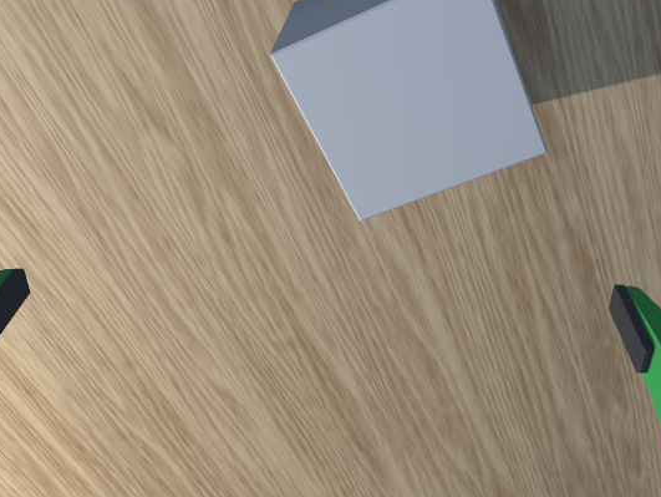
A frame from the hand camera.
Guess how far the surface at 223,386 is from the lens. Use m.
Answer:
I'd say 0.388 m.
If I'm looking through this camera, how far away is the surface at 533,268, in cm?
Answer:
I'd estimate 32.7 cm.
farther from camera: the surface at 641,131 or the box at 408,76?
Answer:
The surface at 641,131 is the more distant one.
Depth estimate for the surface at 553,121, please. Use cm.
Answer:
28.5 cm from the camera.
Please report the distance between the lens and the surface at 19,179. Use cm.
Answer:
Maybe 32.4 cm.
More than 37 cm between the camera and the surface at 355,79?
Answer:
No
